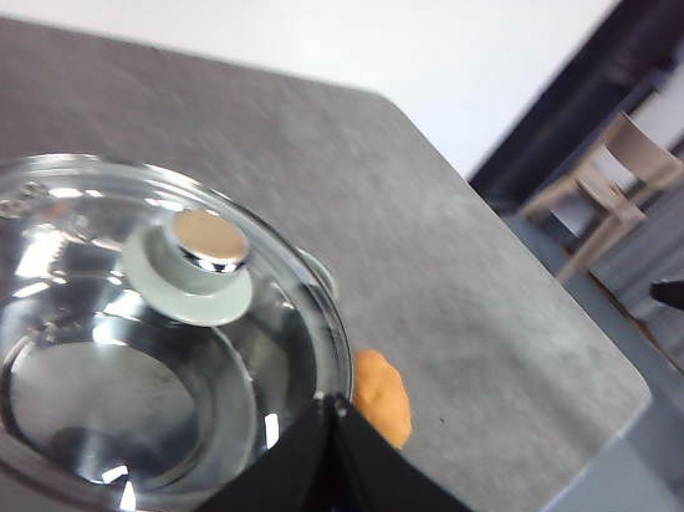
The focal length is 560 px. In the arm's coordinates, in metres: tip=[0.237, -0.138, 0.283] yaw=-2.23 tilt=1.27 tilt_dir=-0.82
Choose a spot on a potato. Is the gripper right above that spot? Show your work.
Potato: at (382, 395)
Spot straight below the gripper: below the picture
Error right in the picture ≈ 0.168 m
Error up in the picture ≈ 0.235 m
Picture right, in the arm's axes = (cos(yaw), sin(yaw)) = (cos(-2.23), sin(-2.23)) = (-0.612, -0.790)
Picture up, in the arm's axes = (-sin(yaw), cos(yaw)) = (0.790, -0.612)
Move = error right * picture right + error up * picture up = 0.168 * (-0.612, -0.790) + 0.235 * (0.790, -0.612) = (0.083, -0.277) m
Goal = tip + move = (0.237, -0.138) + (0.083, -0.277) = (0.320, -0.415) m
Distance to move = sqrt(0.083^2 + (-0.277)^2) = 0.289 m
Lined up (within 0.02 m)? 0.289 >= 0.02, so no
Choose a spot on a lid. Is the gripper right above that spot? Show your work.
Lid: at (123, 310)
Spot straight below the gripper: below the picture
Error right in the picture ≈ -0.054 m
Error up in the picture ≈ 0.226 m
Picture right, in the arm's axes = (cos(yaw), sin(yaw)) = (cos(-2.23), sin(-2.23)) = (-0.612, -0.790)
Picture up, in the arm's axes = (-sin(yaw), cos(yaw)) = (0.790, -0.612)
Move = error right * picture right + error up * picture up = -0.054 * (-0.612, -0.790) + 0.226 * (0.790, -0.612) = (0.212, -0.096) m
Goal = tip + move = (0.237, -0.138) + (0.212, -0.096) = (0.449, -0.234) m
Distance to move = sqrt(0.212^2 + (-0.096)^2) = 0.233 m
Lined up (within 0.02 m)? 0.233 >= 0.02, so no
